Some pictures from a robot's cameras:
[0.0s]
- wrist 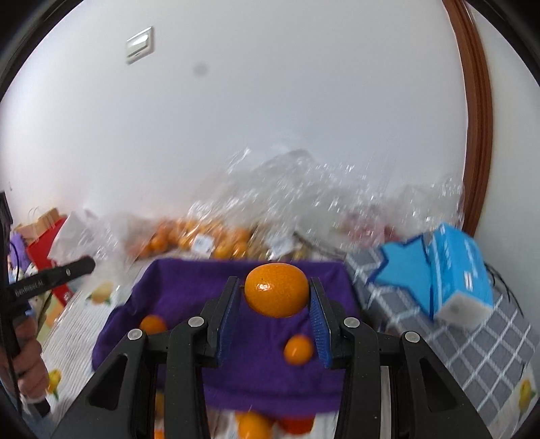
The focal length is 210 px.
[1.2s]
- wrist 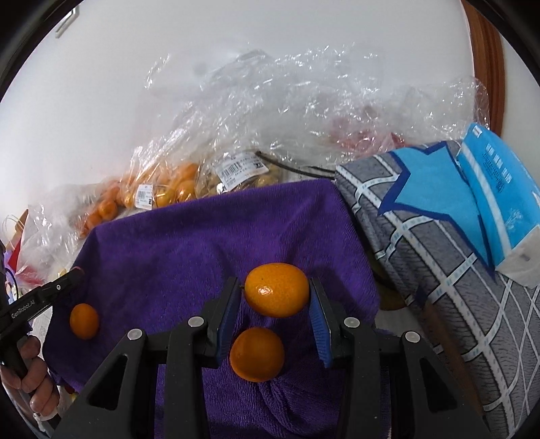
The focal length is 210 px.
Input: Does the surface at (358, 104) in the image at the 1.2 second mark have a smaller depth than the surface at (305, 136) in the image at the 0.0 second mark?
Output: yes
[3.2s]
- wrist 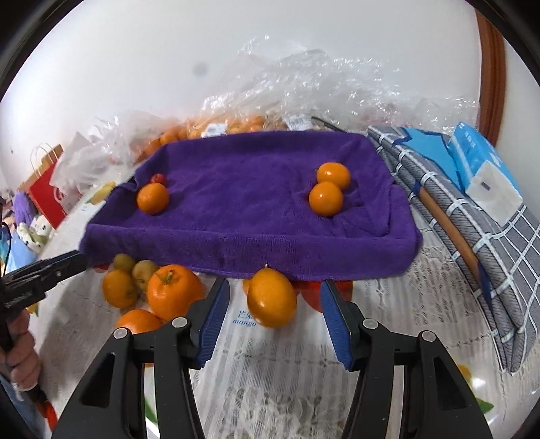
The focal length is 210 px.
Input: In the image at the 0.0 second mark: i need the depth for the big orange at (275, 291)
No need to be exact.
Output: 10 cm
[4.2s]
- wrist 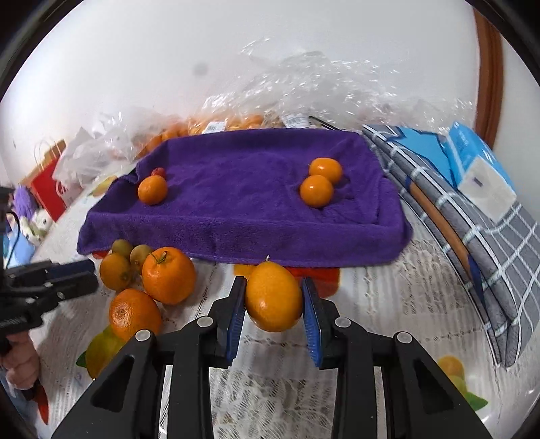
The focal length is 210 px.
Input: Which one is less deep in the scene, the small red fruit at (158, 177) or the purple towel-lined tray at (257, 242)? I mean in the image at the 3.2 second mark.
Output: the purple towel-lined tray
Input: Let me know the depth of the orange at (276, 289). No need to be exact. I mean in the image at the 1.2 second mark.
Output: 10 cm
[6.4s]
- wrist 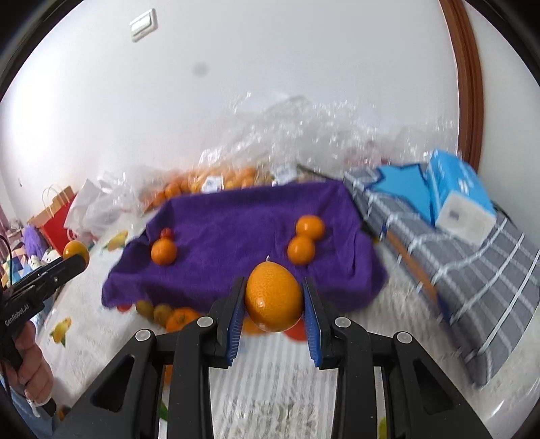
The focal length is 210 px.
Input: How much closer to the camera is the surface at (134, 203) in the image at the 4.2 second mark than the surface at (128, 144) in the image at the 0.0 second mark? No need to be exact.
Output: 17 cm
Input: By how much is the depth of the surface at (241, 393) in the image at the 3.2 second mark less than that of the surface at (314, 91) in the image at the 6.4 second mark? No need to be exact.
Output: 28 cm
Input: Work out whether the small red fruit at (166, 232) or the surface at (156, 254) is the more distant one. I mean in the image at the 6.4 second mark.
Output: the small red fruit at (166, 232)
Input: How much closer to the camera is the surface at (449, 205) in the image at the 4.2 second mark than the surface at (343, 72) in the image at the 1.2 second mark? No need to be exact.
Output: 9 cm
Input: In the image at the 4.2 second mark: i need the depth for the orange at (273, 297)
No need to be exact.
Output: 10 cm
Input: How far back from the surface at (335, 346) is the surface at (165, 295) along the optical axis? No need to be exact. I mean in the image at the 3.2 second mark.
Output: 3 cm
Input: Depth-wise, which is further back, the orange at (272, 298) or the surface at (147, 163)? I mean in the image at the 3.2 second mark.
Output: the surface at (147, 163)
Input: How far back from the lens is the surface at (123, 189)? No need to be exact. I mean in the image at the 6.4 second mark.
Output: 34 cm
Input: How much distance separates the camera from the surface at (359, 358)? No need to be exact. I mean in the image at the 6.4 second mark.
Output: 6 cm
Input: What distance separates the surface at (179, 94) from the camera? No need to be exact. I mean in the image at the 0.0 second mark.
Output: 34 cm
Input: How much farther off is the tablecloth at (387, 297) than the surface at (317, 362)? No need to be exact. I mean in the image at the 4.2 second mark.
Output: 6 cm
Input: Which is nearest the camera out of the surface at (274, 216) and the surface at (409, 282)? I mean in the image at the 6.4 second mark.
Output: the surface at (409, 282)
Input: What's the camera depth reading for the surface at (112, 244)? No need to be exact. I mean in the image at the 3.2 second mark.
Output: 17 cm
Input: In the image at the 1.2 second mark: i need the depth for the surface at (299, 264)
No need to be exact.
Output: 15 cm
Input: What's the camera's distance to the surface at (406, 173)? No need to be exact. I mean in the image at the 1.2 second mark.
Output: 14 cm
